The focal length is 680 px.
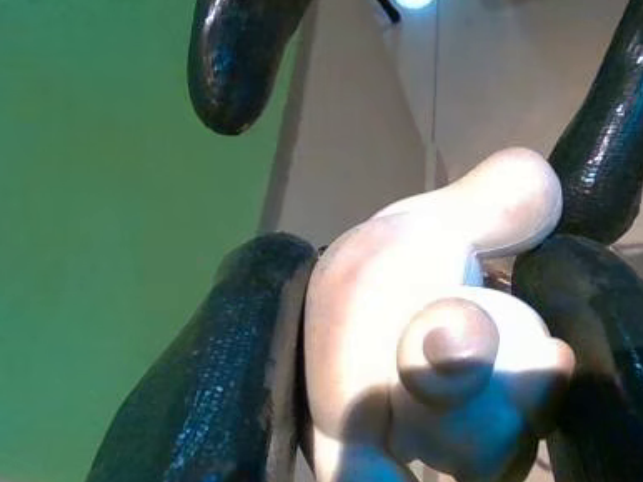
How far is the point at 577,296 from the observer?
7.9 cm

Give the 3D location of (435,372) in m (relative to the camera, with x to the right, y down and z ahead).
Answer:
(0.012, 0.014, 0.073)

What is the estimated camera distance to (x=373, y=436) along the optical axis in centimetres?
7.8

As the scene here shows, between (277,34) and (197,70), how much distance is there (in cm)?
2.1

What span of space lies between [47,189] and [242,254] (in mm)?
266

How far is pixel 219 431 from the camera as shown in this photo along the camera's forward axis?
0.06 m

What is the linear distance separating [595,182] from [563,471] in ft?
0.15

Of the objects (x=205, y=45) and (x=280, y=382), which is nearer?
(x=280, y=382)

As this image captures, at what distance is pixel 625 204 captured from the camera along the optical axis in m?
0.11

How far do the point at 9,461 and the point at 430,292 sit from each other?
0.28 m

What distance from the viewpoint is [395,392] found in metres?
0.08

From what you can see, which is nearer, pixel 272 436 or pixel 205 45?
pixel 272 436

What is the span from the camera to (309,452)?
0.08 metres

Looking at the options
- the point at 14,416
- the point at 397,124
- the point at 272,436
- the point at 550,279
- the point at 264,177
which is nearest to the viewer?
the point at 272,436

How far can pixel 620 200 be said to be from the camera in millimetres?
105

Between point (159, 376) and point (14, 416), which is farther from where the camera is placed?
point (14, 416)

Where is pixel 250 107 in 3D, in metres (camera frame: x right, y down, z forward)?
(-0.014, -0.027, 0.135)

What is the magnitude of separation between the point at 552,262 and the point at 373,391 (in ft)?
0.10

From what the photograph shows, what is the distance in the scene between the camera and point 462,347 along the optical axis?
7.2 cm

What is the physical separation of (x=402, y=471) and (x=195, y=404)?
0.091 ft

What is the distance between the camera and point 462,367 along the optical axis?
0.237ft

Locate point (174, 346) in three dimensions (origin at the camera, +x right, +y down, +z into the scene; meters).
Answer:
(-0.016, 0.011, 0.074)

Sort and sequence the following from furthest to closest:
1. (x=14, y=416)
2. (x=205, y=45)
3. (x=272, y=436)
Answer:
1. (x=14, y=416)
2. (x=205, y=45)
3. (x=272, y=436)
